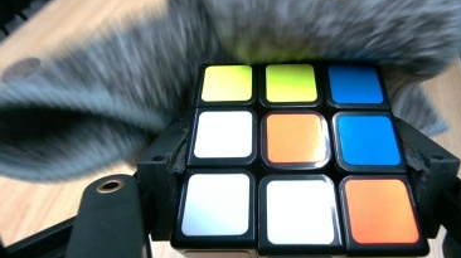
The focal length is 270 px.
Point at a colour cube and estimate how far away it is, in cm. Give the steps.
Location: (295, 204)
Opposite edges: (184, 173), (404, 164)
Apparent size = √((404 − 184)² + (173 − 164)²) = 220 px
Physical size ≈ 6.2 cm
Depth = focal length × physical size / apparent size = 270 × 6.2 / 220 = 7.6 cm
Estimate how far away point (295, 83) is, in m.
0.093
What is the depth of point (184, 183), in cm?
7.6
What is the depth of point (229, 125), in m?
0.085
